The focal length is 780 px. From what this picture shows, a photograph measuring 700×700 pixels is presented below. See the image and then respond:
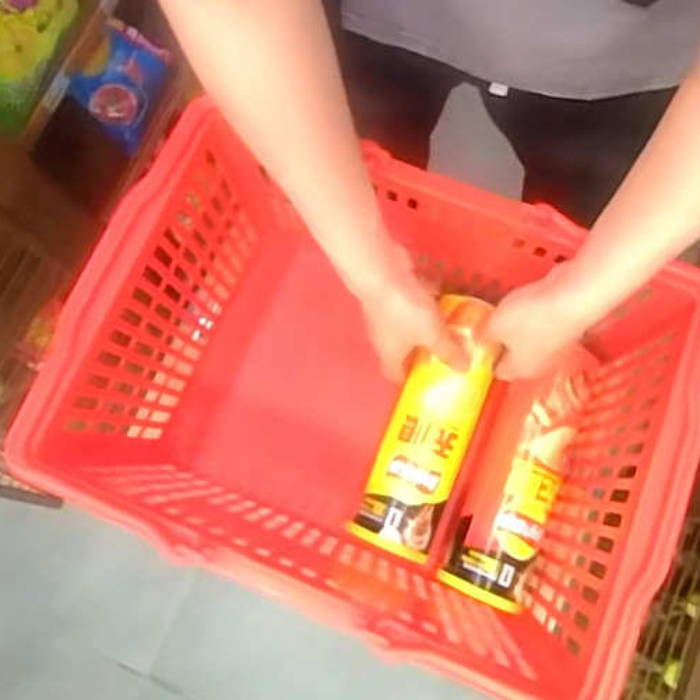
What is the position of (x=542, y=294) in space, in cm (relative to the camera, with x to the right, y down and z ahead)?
(13.6, -4.1, 54.5)

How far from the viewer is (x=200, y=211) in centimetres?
61.3

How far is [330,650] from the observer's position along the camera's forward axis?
1.44 m

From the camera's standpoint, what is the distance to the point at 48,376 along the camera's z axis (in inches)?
20.99

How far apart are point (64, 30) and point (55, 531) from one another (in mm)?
912

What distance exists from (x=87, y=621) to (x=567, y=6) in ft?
4.21

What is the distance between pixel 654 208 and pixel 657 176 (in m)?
0.02

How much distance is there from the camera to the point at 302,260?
0.75 metres

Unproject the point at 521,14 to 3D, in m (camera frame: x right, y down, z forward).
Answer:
(0.118, -0.231, 0.508)

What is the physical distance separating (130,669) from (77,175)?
0.83m

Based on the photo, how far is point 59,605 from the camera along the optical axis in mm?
1411

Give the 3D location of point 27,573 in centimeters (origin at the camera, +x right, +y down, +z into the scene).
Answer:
(-54.5, 36.7, 142.2)

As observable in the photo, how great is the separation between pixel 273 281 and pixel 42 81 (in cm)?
33.6

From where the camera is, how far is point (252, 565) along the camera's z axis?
0.51 meters

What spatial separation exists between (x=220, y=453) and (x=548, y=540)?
0.29m

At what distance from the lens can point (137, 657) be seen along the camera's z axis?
142.2 cm

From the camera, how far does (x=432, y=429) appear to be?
0.67m

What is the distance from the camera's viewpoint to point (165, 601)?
4.718ft
